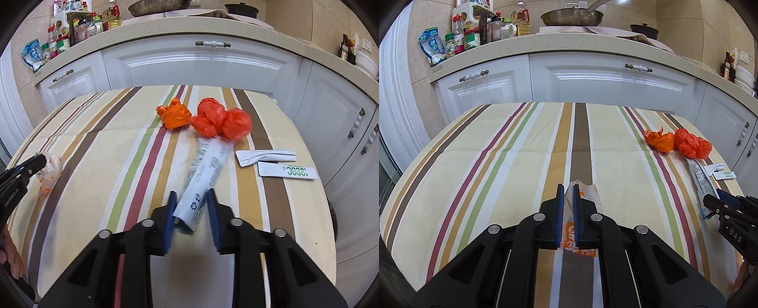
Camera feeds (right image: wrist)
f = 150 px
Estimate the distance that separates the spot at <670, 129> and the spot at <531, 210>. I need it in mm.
362

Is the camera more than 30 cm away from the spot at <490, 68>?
Yes

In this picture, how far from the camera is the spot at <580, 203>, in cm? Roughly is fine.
9

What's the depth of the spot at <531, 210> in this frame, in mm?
156

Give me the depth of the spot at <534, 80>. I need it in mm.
446

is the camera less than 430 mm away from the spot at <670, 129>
Yes

